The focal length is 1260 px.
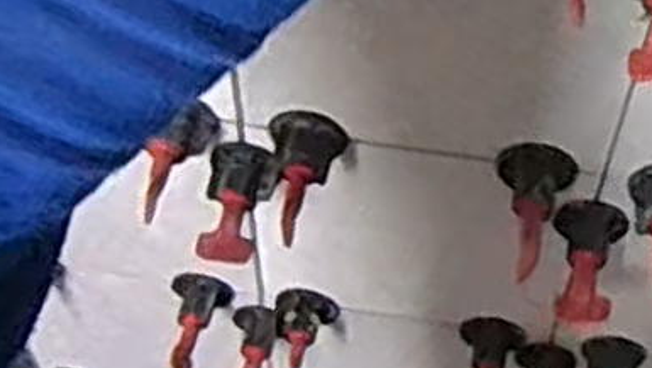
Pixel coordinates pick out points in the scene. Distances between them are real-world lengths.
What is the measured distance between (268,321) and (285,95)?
0.19m

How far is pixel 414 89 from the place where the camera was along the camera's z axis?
1.588ft

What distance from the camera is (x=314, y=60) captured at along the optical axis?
48.6 cm

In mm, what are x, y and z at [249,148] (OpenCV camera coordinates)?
(-32, -15, 536)

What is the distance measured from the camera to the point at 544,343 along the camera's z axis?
2.050 ft

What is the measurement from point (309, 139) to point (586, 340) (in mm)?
203

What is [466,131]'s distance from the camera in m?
0.50

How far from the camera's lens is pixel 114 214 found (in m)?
1.02

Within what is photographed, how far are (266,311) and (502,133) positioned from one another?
0.700 feet

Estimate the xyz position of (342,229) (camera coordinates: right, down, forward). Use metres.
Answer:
(0.008, 0.022, 0.608)

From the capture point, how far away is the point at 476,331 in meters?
0.63

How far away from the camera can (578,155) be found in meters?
0.50

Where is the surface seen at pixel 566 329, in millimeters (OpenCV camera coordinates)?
(120, 73, 625)

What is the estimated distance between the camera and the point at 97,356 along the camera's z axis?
1.05m

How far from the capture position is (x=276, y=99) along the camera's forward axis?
50.3cm
